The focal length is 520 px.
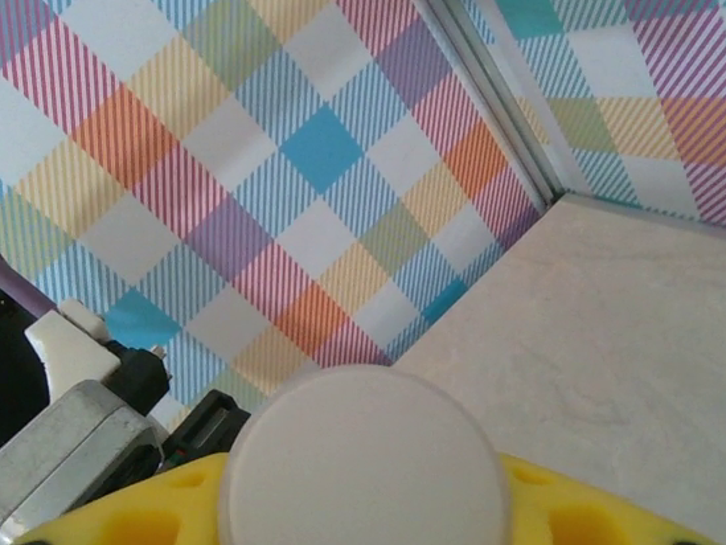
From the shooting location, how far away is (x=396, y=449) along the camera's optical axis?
0.065 metres

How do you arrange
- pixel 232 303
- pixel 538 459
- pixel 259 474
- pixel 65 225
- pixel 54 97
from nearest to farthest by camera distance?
pixel 259 474, pixel 538 459, pixel 54 97, pixel 65 225, pixel 232 303

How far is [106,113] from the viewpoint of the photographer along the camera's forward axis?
0.595 m

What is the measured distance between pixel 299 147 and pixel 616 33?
383 mm

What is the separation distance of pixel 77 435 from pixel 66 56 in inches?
22.32

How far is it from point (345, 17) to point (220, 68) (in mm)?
173

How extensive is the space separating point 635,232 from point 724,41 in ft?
0.866

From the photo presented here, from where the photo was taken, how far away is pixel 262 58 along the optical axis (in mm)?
643

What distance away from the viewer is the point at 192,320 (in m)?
0.704

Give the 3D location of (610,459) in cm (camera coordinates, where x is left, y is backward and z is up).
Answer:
(-23.5, -49.1, -17.8)

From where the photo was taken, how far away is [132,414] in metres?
0.149

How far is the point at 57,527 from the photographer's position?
64 millimetres

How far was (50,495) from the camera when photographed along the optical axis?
5.14 inches

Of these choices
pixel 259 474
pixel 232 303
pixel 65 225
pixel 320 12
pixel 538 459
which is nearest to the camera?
pixel 259 474

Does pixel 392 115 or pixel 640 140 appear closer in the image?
pixel 640 140

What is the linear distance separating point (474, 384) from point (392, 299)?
21.3 cm

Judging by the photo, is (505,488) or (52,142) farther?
(52,142)

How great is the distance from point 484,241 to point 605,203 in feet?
0.613

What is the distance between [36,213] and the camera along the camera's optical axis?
1.961ft

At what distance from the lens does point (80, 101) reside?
58.2cm

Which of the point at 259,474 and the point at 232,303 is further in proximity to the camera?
the point at 232,303

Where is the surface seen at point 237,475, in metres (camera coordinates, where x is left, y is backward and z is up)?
(0.015, -0.062, -0.025)

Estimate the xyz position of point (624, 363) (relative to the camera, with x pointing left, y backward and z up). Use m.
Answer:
(-0.278, -0.552, -0.096)
